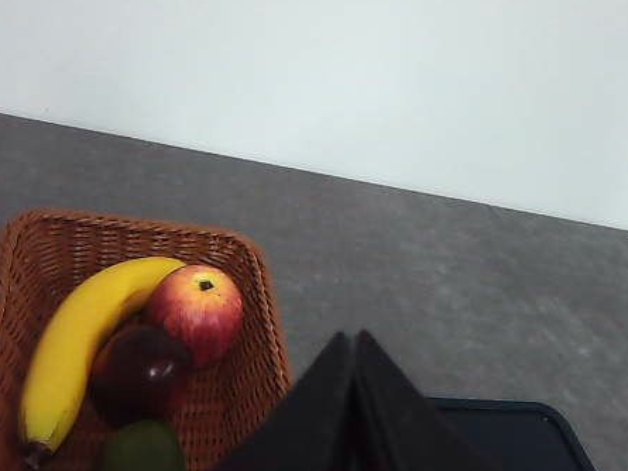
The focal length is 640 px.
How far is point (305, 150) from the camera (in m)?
0.817
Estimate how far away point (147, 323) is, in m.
0.459
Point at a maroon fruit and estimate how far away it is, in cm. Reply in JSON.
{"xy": [139, 371], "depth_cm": 40.8}
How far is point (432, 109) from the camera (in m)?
0.823
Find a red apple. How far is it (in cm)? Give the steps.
Pixel: (198, 312)
Endpoints: (168, 275), (232, 343)
Apparent size = √((232 − 168)² + (343 − 275)²) = 93 px
Real size ≈ 6.8 cm
Distance from the camera = focal length × real size / apparent size = 640 × 6.8 / 93 = 46.8 cm
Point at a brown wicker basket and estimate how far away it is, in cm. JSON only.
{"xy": [246, 323], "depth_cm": 50.5}
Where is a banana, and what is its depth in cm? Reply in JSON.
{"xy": [75, 339], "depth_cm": 42.5}
